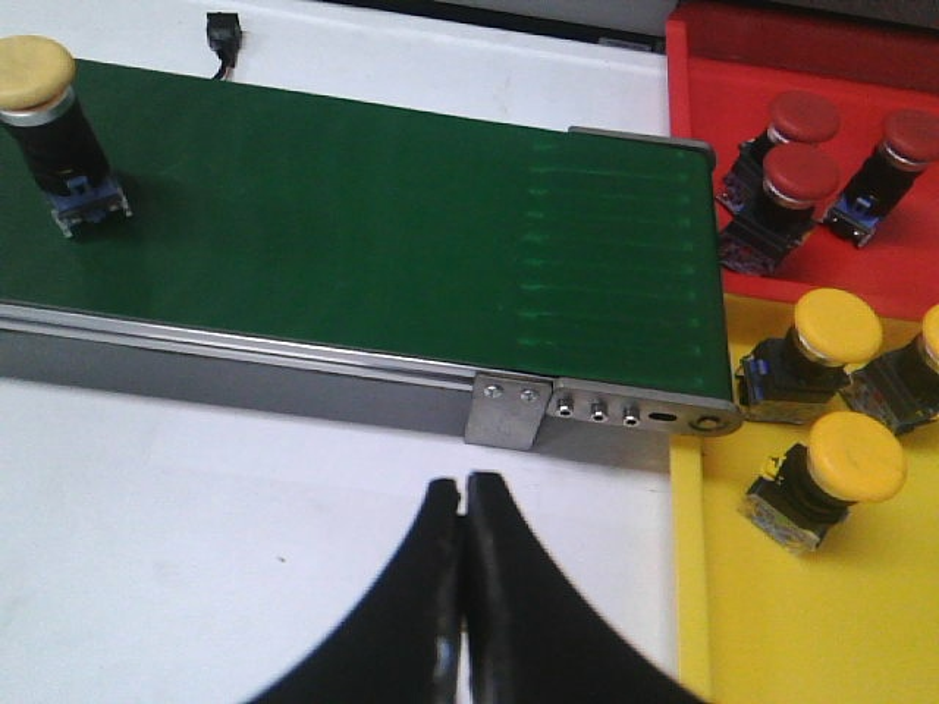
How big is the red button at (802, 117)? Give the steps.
Real span ≈ 3.6 cm
Endpoints: (771, 117), (838, 117)
Span in the image = 838 - 771 = 67 px
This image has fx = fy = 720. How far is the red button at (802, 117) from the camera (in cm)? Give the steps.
Depth = focal length * real span / span in the image = 720 * 3.6 / 67 = 38.7 cm
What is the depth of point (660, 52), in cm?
53.5
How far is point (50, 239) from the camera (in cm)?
31.5
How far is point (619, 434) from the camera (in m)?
0.365
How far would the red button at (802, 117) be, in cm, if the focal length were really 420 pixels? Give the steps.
Depth = focal length * real span / span in the image = 420 * 3.6 / 67 = 22.6 cm
